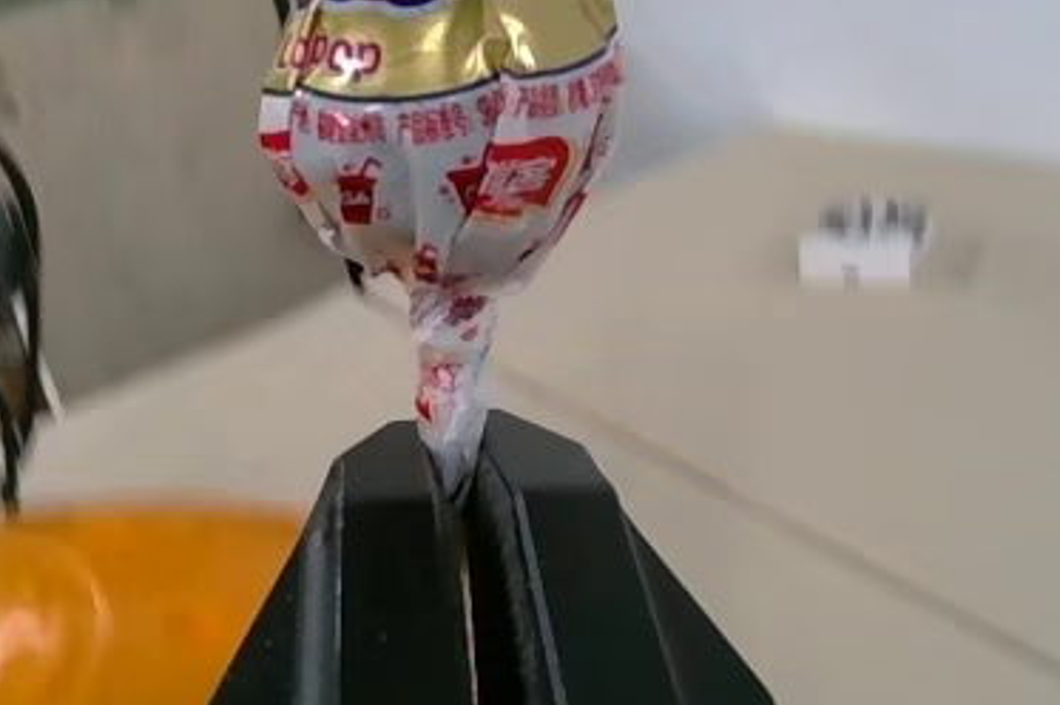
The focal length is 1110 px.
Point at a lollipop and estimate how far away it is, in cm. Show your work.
Location: (439, 109)
Edges: (263, 106), (557, 235)
Size in the image = √((557 − 263)² + (235 − 106)²) = 321 px
Physical size ≈ 2.7 cm
Distance from the camera = focal length × physical size / size in the image = 1110 × 2.7 / 321 = 9.3 cm
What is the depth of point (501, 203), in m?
0.09
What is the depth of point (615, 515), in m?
0.08
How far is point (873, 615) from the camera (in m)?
0.39
